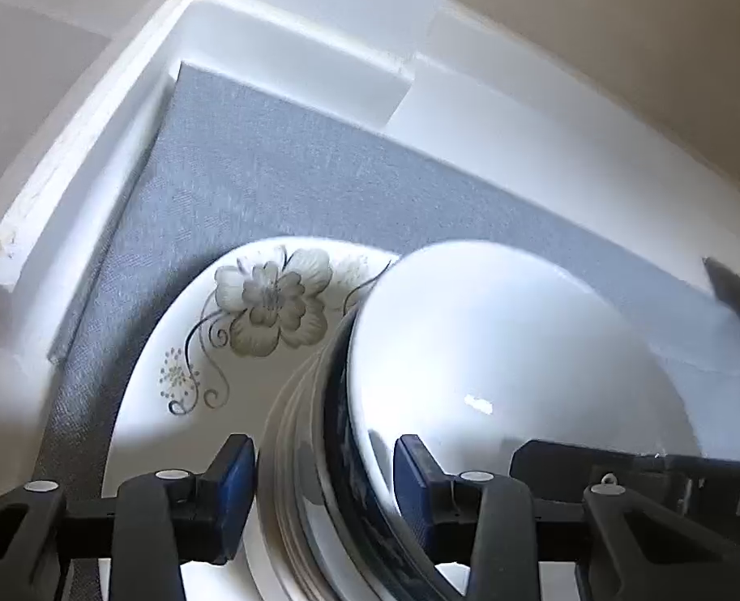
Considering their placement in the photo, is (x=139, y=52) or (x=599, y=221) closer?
(x=139, y=52)

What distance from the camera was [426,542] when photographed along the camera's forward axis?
0.106 metres

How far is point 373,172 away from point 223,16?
0.131 m

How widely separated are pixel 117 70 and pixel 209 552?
0.228 m

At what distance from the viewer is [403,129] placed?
0.414m

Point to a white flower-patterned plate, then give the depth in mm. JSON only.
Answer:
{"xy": [257, 313], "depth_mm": 233}

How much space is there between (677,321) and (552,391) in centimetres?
29.7

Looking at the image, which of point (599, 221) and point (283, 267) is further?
point (599, 221)

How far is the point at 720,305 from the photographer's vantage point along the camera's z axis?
0.489 meters

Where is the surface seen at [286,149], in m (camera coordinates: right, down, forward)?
(-0.045, -0.083, 0.323)

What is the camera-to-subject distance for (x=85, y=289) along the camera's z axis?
0.770ft

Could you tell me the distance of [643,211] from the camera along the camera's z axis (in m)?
0.527

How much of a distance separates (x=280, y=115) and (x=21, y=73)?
0.197 meters

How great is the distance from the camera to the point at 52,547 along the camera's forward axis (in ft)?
0.244

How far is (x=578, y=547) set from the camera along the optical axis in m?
0.092

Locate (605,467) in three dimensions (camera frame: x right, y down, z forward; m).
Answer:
(0.069, 0.048, 0.163)

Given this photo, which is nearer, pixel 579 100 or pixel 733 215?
pixel 579 100

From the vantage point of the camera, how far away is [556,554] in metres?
0.095

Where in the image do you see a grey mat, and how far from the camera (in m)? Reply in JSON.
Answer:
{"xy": [265, 168], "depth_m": 0.306}
